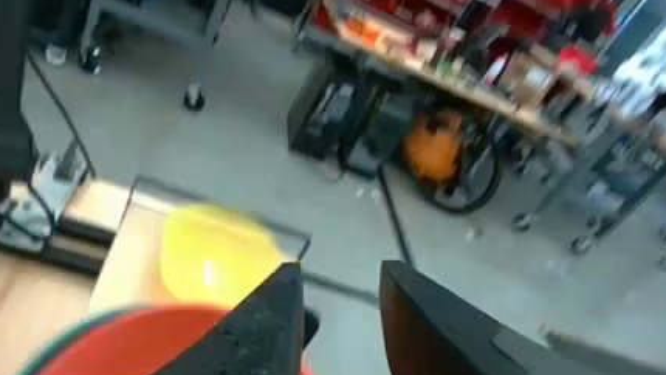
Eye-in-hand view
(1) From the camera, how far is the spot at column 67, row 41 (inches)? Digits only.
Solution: 96.1
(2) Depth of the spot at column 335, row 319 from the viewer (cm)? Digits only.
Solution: 202.3
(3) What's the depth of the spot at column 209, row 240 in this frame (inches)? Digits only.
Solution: 20.4
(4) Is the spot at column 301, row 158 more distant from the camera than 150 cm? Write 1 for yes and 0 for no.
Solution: 1
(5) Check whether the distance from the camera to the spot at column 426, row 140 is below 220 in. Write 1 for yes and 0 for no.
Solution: 1
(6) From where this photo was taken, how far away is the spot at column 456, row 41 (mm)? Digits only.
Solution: 3276
